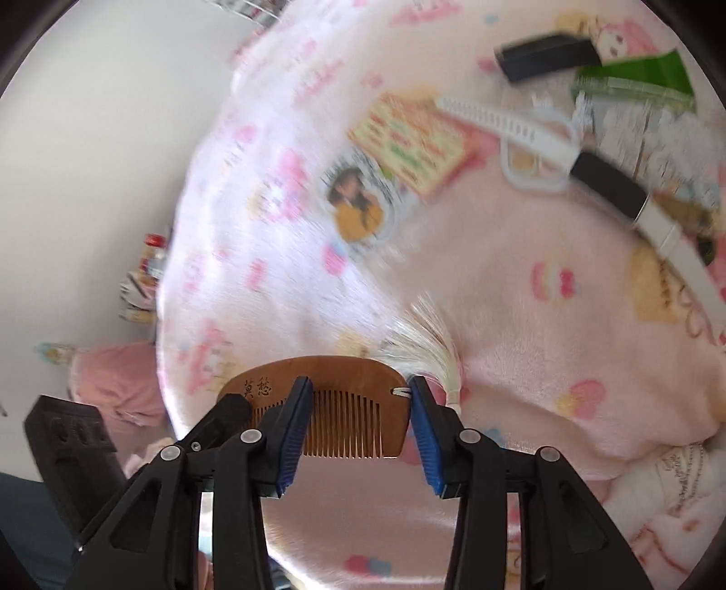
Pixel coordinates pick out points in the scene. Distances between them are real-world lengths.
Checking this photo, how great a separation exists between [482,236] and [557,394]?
10.3 centimetres

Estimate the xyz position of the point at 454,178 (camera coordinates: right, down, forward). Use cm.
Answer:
(6.3, -9.0, 16.6)

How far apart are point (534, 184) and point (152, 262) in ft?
5.086

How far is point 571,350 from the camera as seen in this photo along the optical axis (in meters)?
0.118

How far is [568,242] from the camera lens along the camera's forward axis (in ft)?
0.374

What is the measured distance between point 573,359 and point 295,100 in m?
0.427

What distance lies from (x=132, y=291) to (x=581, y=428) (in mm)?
1747

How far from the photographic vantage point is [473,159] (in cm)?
15.9

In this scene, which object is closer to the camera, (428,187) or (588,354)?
(588,354)

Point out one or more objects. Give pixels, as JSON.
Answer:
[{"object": "brown wooden comb", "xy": [317, 386]}]

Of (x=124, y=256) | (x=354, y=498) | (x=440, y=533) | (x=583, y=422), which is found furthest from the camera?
(x=124, y=256)

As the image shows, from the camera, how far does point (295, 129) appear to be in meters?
0.286

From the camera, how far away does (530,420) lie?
0.419 ft

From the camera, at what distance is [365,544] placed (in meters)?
0.168

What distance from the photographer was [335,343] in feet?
0.718

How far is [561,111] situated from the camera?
108 millimetres

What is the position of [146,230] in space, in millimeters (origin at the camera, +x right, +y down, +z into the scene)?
(-1308, -499, 1291)

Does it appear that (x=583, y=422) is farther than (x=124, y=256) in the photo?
No
